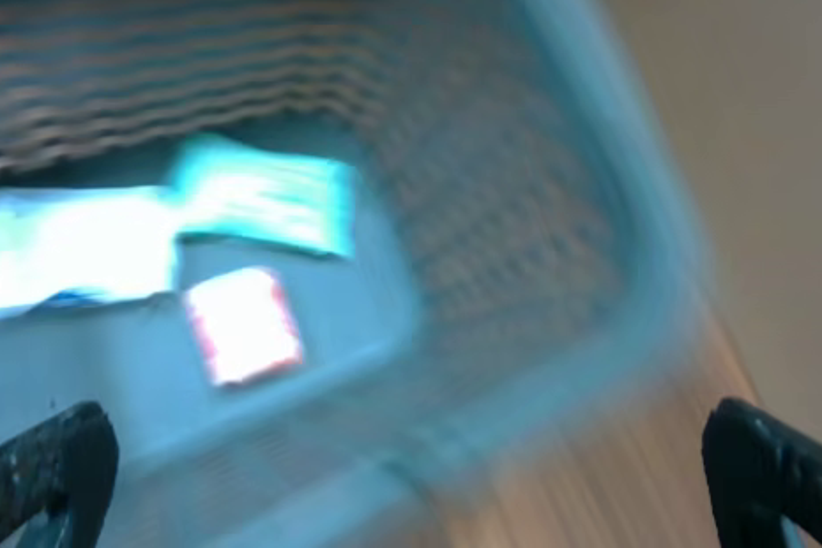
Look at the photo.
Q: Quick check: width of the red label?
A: 2.8 in
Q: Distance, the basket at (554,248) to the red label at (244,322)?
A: 9.0 in
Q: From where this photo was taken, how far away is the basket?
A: 13.5 in
